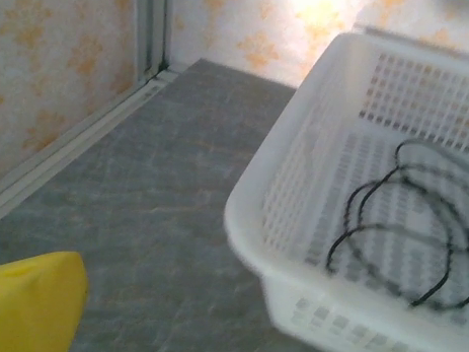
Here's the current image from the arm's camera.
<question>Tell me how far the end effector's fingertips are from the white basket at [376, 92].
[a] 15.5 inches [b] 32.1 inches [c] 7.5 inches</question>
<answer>a</answer>
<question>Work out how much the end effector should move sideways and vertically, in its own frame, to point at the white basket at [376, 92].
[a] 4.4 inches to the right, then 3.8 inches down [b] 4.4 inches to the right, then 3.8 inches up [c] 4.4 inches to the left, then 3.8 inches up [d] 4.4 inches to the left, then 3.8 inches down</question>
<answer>a</answer>
